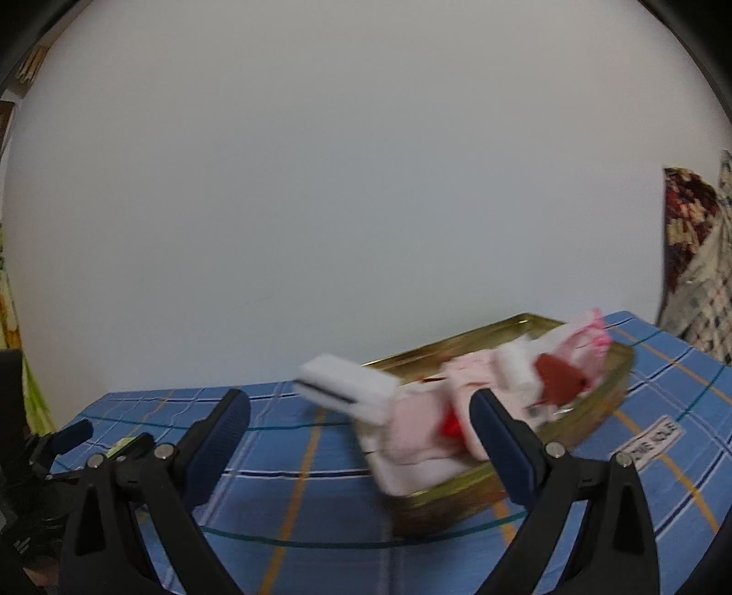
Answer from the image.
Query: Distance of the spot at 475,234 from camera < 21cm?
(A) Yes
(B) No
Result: (B)
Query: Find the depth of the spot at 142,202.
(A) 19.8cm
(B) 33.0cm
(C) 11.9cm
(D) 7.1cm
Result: (B)
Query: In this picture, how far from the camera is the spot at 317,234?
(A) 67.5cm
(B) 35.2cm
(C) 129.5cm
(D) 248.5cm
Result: (B)
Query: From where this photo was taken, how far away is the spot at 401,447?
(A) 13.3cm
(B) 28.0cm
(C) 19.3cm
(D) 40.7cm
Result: (C)
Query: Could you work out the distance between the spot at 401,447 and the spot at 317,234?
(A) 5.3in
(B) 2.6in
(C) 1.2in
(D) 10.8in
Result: (D)
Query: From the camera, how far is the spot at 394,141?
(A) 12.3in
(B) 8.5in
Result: (A)
